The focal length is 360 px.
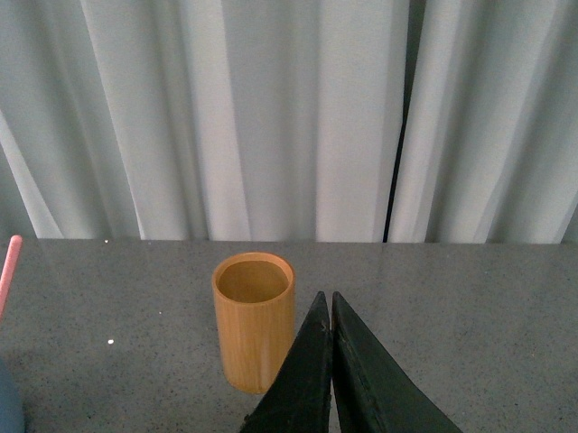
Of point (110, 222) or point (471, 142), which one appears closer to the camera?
point (471, 142)

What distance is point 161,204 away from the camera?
61.5cm

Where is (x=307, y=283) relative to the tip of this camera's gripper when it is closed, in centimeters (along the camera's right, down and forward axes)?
(1.9, 7.1, 43.8)

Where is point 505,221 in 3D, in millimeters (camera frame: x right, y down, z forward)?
(396, 1, 655)

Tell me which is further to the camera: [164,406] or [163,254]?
[163,254]

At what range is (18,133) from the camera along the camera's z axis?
0.539 metres

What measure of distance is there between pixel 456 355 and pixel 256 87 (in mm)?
432

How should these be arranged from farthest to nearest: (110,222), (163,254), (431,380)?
1. (110,222)
2. (163,254)
3. (431,380)

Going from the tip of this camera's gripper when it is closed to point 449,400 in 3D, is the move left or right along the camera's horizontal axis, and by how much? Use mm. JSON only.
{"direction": "right", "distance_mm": 159}

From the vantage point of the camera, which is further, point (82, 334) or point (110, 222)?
point (110, 222)

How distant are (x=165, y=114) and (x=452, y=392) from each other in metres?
0.530

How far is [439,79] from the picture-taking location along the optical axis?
480mm

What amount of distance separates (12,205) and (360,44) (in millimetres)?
660

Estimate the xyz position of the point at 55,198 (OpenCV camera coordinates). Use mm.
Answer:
(-401, -38, 610)

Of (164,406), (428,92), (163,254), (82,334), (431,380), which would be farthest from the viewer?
(163,254)

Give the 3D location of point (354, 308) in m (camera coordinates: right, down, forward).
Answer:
(0.089, 0.120, 0.492)

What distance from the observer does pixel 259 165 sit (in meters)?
0.568

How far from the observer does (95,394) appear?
14.97 inches

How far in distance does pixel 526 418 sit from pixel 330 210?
1.220 feet

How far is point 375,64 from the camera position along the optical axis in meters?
0.476

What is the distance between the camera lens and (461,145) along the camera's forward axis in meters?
0.569

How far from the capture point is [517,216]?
25.39 inches

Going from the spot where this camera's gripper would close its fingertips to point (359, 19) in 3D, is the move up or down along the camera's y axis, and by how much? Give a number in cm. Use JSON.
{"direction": "up", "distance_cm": 27.7}

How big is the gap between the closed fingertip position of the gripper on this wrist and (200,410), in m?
0.327

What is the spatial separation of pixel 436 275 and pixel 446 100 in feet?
0.853

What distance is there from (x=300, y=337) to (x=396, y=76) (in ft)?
1.600

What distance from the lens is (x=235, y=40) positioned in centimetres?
46.1
